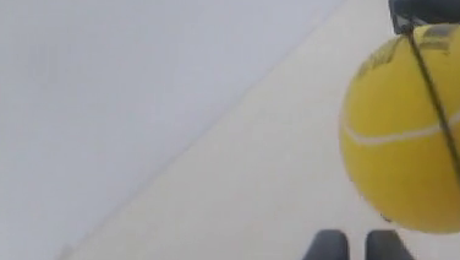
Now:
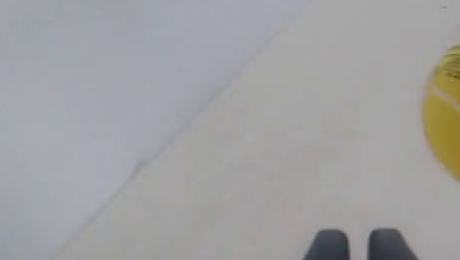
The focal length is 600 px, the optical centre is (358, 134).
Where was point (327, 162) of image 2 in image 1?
[268, 245]
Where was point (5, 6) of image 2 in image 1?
out of view
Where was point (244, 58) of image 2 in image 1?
[189, 140]
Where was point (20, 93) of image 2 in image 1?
out of view
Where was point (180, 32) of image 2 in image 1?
[118, 116]
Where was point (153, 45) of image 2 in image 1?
[87, 130]
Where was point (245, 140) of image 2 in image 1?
[184, 226]
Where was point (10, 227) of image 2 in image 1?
out of view
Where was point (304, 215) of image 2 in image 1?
out of view
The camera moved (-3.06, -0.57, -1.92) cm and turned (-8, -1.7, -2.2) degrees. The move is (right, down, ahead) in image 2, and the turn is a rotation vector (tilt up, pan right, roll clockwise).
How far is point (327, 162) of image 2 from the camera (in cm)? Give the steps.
Same point in image 1: (268, 245)
Lens distortion: small
Corrected for the turn = (268, 245) rotated by (8, 1.7, 2.2) degrees = (285, 157)
Parallax in x = 285 - 327 = -42 px
Pixels from centre = 285 - 358 = -73 px
Depth = (focal length * move right - pixels from centre * move ahead) / parallax = (600 * (-3.06) - (-73) * (-1.92)) / (-42) = (-1836 - 140.16) / (-42) = -1976.16 / (-42) = 47.1 cm
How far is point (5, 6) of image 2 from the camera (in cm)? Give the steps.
Same point in image 1: out of view, so can't triangulate
Estimated depth: about 39.0 cm
